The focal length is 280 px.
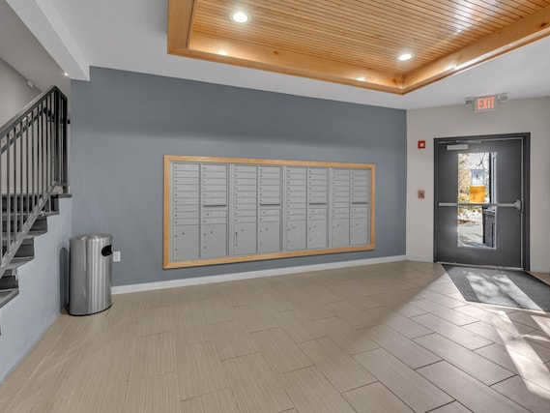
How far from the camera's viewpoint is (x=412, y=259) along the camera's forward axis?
460cm

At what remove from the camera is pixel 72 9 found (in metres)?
2.18

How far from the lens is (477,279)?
3.70 meters

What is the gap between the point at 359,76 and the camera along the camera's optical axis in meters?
3.46

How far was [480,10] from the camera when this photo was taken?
2340 millimetres

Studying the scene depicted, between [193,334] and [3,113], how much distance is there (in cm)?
406

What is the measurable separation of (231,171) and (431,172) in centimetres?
317

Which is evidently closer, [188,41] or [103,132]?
[188,41]

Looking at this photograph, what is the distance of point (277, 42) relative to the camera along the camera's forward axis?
287 cm

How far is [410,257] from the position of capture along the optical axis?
4610 mm

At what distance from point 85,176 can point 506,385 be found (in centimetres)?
390

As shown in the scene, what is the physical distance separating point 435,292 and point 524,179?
240 centimetres

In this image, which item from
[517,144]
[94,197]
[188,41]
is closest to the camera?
[188,41]

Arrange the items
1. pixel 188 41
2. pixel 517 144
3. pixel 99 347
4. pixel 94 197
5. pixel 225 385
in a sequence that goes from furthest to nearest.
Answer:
pixel 517 144, pixel 94 197, pixel 188 41, pixel 99 347, pixel 225 385

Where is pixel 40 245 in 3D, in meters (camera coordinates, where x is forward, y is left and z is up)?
(2.25, 1.84, -0.30)

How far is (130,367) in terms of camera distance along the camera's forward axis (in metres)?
1.84

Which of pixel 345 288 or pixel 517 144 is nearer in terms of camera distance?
pixel 345 288

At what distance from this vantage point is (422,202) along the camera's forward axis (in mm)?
4541

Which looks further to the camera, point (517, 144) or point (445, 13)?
point (517, 144)

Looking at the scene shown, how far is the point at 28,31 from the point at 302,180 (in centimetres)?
339

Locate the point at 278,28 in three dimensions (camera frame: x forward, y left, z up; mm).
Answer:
(2626, -37, 1645)

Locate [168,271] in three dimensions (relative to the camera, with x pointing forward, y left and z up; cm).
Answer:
(333, 124, -76)

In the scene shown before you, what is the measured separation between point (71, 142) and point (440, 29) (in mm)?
3831
